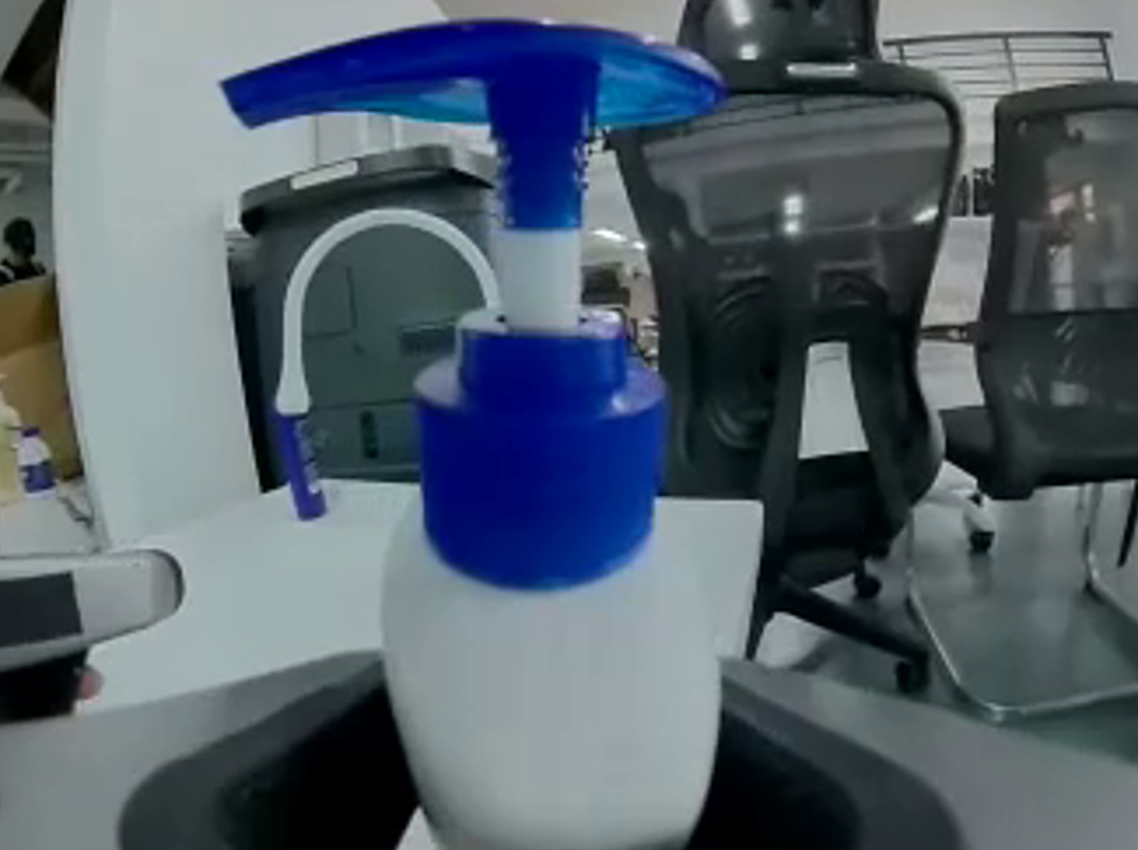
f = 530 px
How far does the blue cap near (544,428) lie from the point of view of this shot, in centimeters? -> 6.2cm or so.
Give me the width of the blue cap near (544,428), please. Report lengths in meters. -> About 0.032m.
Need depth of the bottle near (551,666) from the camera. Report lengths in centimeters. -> About 6.3cm.
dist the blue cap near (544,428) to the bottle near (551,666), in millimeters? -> Close to 31mm.
